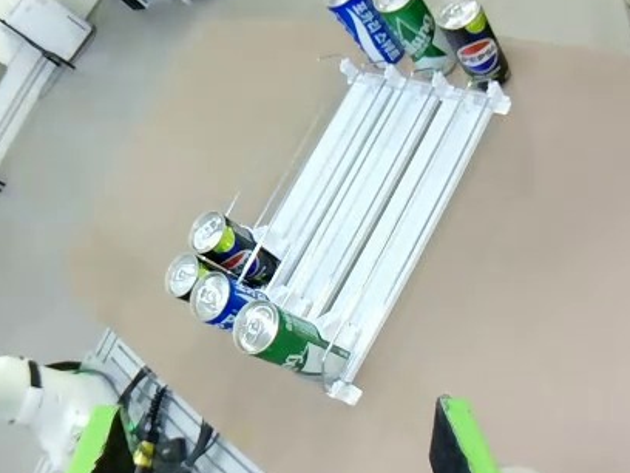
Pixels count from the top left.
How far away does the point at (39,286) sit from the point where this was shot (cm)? I'd estimate 280.5 cm.
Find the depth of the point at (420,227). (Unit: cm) The point at (420,227) sits about 60.3 cm away.
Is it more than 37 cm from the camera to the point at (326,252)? yep
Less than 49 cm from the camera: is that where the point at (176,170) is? nope
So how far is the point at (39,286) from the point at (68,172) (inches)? Around 28.1 in.
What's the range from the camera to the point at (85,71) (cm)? Depth: 354.8 cm.
